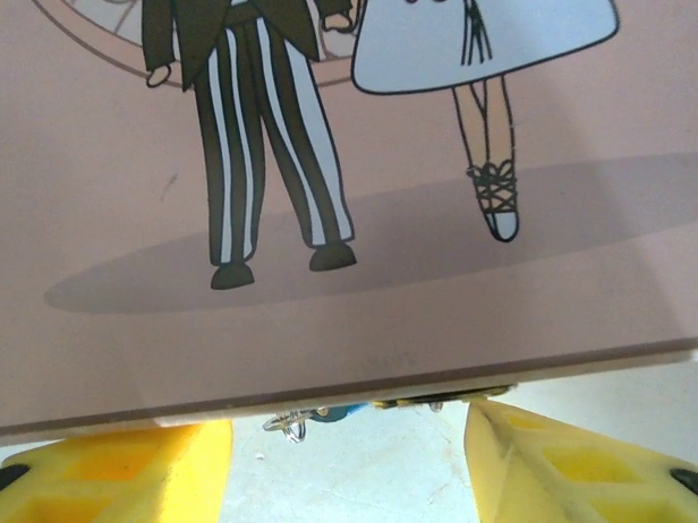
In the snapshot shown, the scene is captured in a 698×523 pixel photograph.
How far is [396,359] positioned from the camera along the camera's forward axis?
6.1 cm

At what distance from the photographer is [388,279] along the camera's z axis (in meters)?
0.061

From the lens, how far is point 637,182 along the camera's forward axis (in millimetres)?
57

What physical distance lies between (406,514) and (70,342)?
11.8 centimetres

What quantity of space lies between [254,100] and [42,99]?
36 mm

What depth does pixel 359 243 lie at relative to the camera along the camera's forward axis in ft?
0.204

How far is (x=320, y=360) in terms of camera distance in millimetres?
62

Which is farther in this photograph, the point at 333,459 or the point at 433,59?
the point at 333,459

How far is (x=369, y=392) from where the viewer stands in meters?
0.061

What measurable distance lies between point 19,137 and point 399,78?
6.2 cm

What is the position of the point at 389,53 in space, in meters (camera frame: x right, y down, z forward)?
(0.006, -0.030, 0.063)

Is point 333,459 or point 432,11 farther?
point 333,459

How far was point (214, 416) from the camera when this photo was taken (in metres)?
0.065

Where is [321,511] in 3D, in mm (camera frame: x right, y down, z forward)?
(-9, 82, 145)

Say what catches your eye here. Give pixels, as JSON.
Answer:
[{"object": "padlock", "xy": [316, 416]}]

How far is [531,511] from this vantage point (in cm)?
6.3
